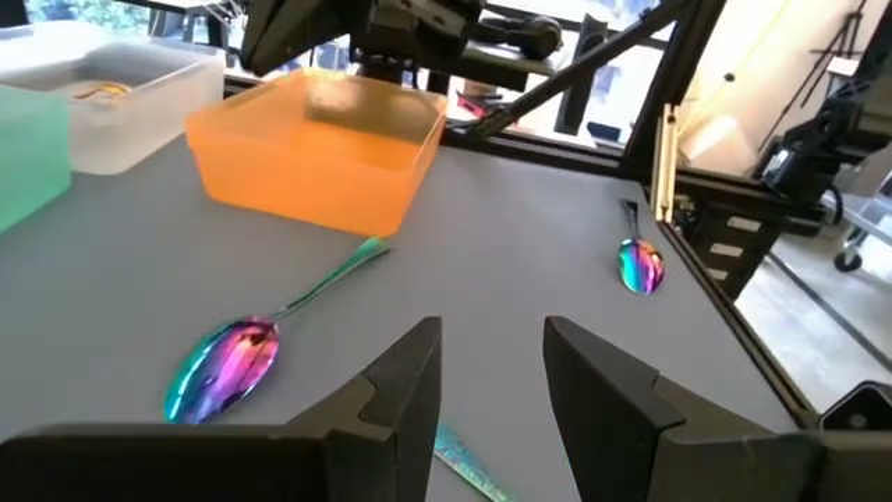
**The teal handle located at x=372, y=248, left or right of the fingertips, and how much in millimetres?**
Left 74 mm.

**What advance is still needed to bring the fingertips level with the teal handle located at x=372, y=248 in millimetres?**
Roughly 249 mm.

